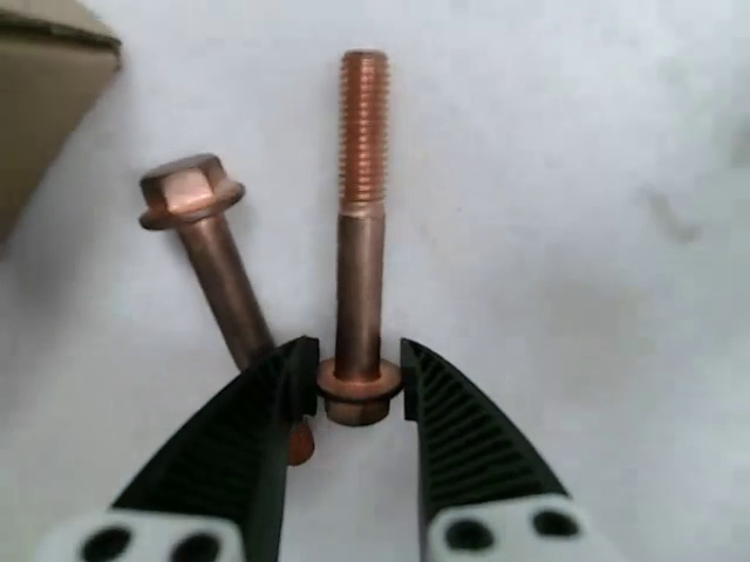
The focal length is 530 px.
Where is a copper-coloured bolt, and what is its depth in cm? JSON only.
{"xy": [358, 383], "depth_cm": 12.1}
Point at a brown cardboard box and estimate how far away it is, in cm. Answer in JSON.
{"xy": [59, 53], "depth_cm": 9.3}
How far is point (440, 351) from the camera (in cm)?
13.8
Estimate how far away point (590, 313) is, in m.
0.132
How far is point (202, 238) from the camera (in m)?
0.121
